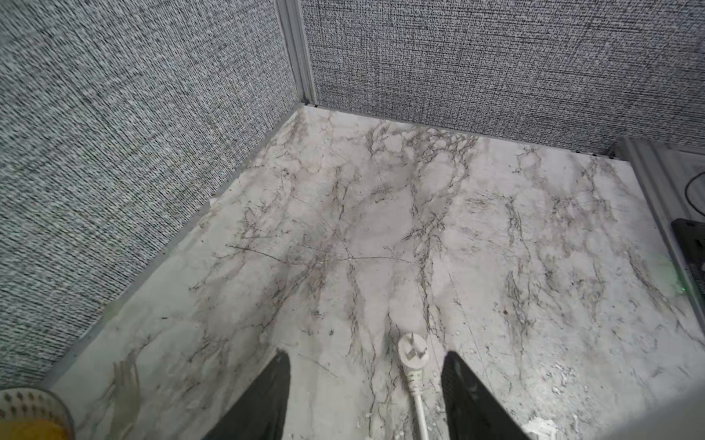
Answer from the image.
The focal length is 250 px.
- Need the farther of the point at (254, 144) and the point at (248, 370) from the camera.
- The point at (254, 144)
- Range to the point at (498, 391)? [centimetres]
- Around 26.1 cm
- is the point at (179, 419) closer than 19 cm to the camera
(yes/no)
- No
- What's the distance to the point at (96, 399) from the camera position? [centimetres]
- Around 26.6 cm
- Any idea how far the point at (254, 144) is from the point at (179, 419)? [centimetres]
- Around 43.7 cm
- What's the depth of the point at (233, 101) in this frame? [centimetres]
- Around 46.3 cm
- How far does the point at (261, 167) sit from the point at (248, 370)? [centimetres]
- Around 33.0 cm
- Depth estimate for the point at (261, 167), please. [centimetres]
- Around 47.5 cm
